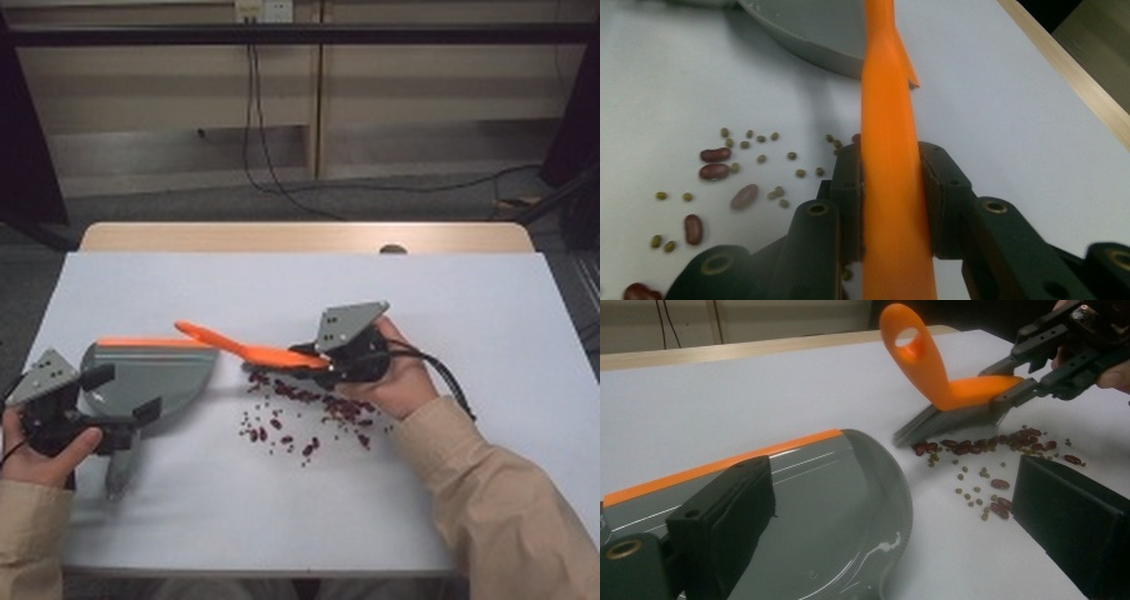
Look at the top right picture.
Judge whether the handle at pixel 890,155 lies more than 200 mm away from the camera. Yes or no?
No
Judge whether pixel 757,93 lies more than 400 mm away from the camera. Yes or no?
No
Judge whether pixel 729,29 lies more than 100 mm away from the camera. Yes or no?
Yes
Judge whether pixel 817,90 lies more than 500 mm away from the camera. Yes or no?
No
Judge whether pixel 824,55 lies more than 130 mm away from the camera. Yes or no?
Yes
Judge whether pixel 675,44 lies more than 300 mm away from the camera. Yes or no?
No
